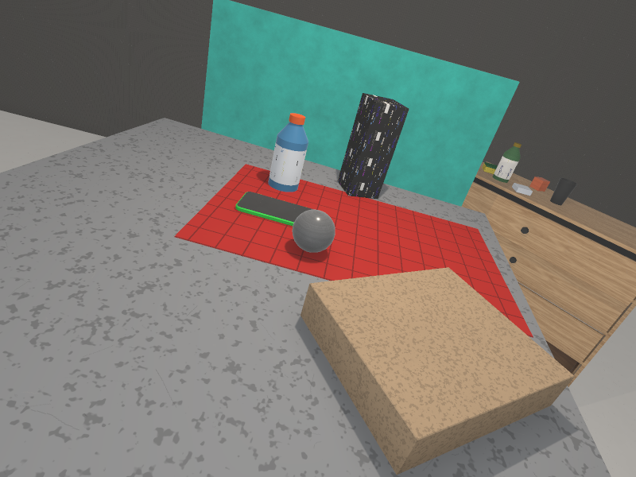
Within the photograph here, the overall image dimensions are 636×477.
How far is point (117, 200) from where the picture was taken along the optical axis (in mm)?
609

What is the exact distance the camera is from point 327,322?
1.397 feet

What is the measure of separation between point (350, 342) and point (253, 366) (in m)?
0.103

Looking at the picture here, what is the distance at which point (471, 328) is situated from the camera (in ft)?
1.495

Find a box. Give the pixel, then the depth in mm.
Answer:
[428,361], 391 mm

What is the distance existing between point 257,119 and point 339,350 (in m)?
0.982

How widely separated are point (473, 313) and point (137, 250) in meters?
0.439

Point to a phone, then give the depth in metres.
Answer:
(269, 208), 0.692 metres

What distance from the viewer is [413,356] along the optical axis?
39.2 centimetres

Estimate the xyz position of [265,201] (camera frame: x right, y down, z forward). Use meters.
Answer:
(-0.095, -0.068, 0.713)

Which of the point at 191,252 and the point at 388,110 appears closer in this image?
the point at 191,252

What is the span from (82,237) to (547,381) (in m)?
0.579

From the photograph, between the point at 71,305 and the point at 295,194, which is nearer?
the point at 71,305

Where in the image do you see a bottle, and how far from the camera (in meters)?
(288, 155), 0.753 meters

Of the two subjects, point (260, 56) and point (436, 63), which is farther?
point (260, 56)

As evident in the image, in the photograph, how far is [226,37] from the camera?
113.9 cm

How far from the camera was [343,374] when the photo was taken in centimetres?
40.2

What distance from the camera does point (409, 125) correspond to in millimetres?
1153

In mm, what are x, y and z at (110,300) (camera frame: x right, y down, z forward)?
(-228, 69, 428)

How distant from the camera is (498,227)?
160.3 centimetres
